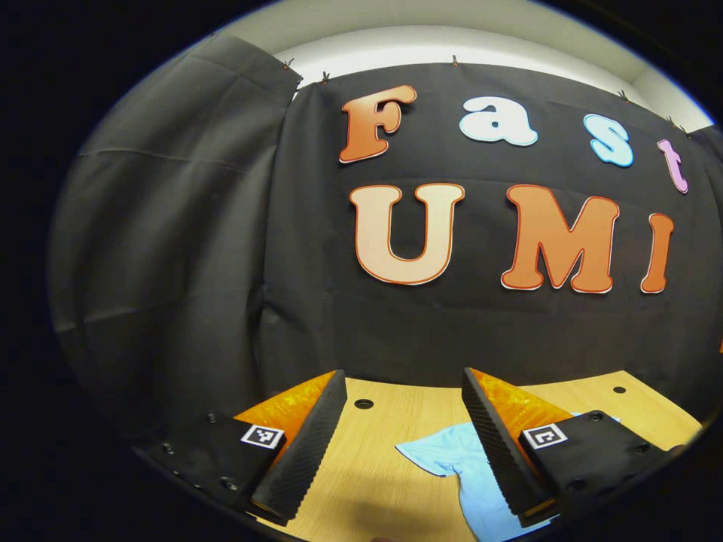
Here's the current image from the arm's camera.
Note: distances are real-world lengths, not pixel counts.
[INFO] Distance (point <294, 142>, point <406, 458>): 42.8 in
[INFO] more remote of point <572, 136> and point <364, 126>: point <364, 126>
[INFO] which nearer point <294, 142> vs point <584, 327>: point <584, 327>
[INFO] farther target (point <471, 338>, point <406, 458>): point <471, 338>
[INFO] spatial distance point <584, 327> to point <422, 452>: 22.1 in
[INFO] point <422, 452> distance from lens: 14.3 in
